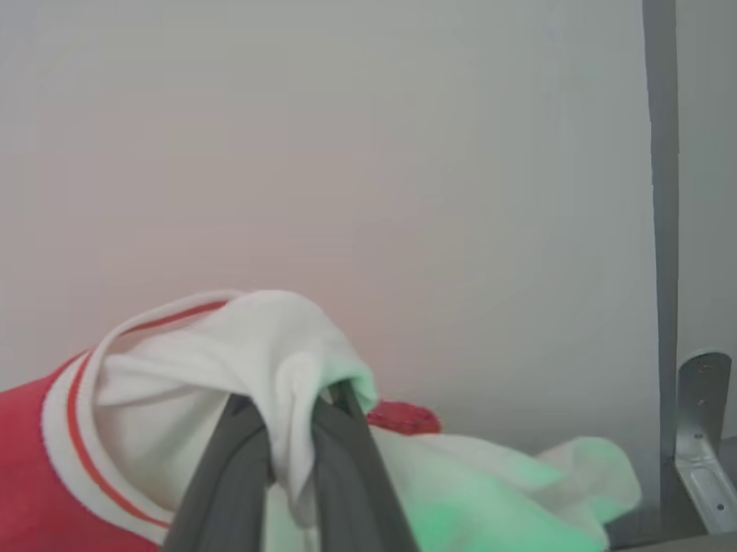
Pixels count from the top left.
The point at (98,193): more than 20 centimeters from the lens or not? yes
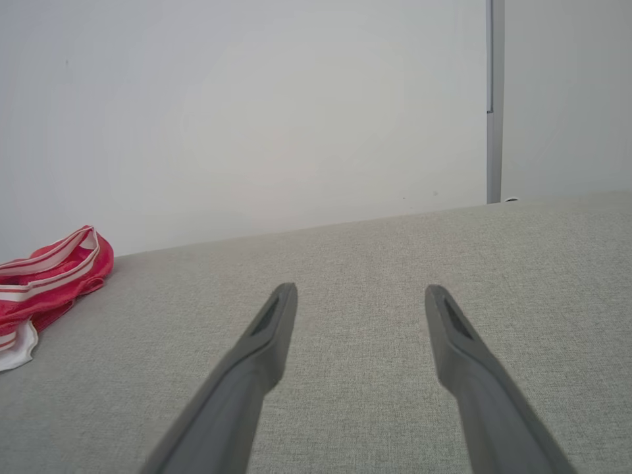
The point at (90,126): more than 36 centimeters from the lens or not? yes
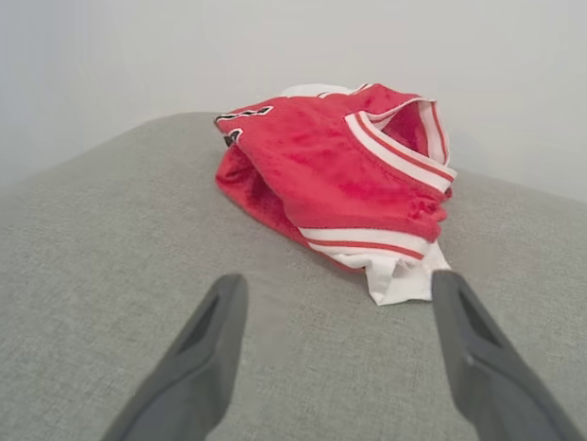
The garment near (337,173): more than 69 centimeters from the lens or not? no
